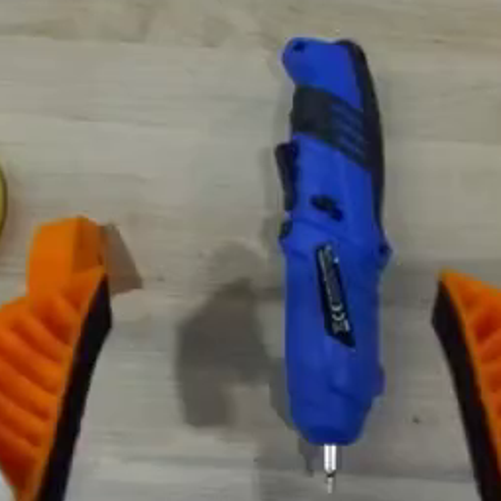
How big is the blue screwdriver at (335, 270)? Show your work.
Real size ≈ 20.1 cm
Edge pixels: (325, 42), (344, 445)
Apparent size = sqrt((344 - 325)^2 + (445 - 42)^2) = 403 px
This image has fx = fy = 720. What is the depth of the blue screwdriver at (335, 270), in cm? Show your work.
Depth = focal length * real size / apparent size = 720 * 20.1 / 403 = 35.9 cm
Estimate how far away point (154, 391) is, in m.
0.385
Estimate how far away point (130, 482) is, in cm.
38.0
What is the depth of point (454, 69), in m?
0.401
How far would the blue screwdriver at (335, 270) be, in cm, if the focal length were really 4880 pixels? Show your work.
Depth = focal length * real size / apparent size = 4880 * 20.1 / 403 = 243.4 cm
